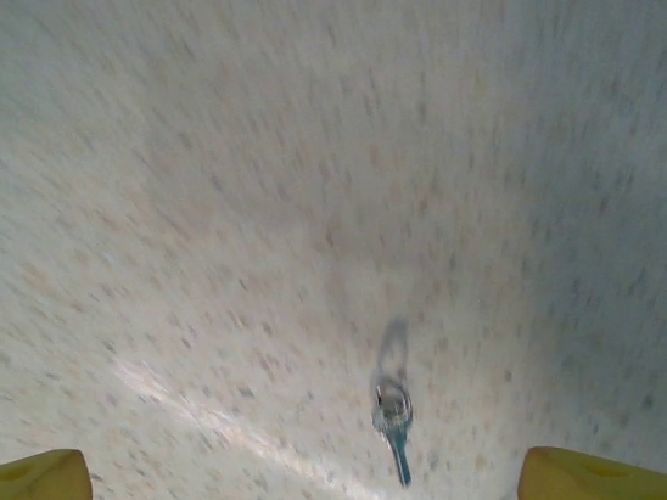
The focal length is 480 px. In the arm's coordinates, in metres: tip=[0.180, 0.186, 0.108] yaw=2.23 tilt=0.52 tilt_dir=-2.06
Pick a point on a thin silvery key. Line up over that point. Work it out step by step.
Thin silvery key: pixel (393, 413)
Going straight down, the gripper lands at: (359, 386)
Offset right in the picture ~ 0.013 m
Offset up in the picture ~ -0.010 m
Picture right, in the arm's axes = (cos(yaw), sin(yaw)) = (cos(2.23), sin(2.23)) = (-0.612, 0.790)
Picture up, in the arm's axes = (-sin(yaw), cos(yaw)) = (-0.790, -0.612)
Move = offset right * picture right + offset up * picture up = 0.013 * (-0.612, 0.790) + (-0.010) * (-0.790, -0.612) = (0.000, 0.016) m
Goal = tip + move = (0.180, 0.186) + (0.000, 0.016) = (0.180, 0.202) m
Length of the move = sqrt(0.000**2 + 0.016**2) = 0.016 m
Lined up already (within 0.02 m)? 0.016 < 0.02, so yes
